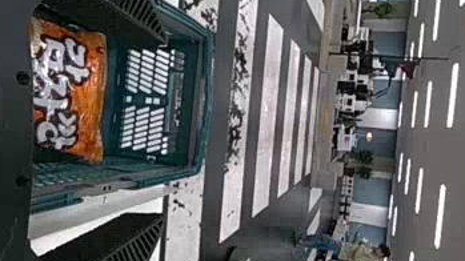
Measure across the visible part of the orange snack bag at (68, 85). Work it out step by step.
Real span ~ 13.7 cm
Opposite edges: (68, 29), (68, 152)
Span in pixels = 152 - 29 = 123 px
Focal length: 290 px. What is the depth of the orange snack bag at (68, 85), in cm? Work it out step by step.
Depth = focal length * real span / span in pixels = 290 * 13.7 / 123 = 32.3 cm
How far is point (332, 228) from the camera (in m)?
12.000
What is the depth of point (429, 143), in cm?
734.7
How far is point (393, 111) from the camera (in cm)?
1417.3
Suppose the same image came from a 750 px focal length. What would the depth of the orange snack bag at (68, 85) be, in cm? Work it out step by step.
Depth = focal length * real span / span in pixels = 750 * 13.7 / 123 = 83.5 cm
